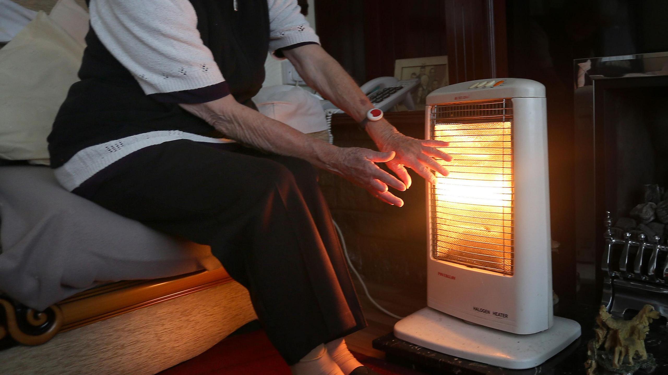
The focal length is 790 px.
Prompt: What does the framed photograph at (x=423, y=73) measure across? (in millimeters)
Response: I'd put it at 135 mm.

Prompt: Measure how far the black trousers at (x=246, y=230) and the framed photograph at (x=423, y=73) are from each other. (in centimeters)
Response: ~91.6 cm

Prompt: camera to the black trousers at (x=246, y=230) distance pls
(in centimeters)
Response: Somewhere near 127.9 cm.

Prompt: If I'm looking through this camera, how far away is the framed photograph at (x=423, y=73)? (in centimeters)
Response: That's 203.3 cm.

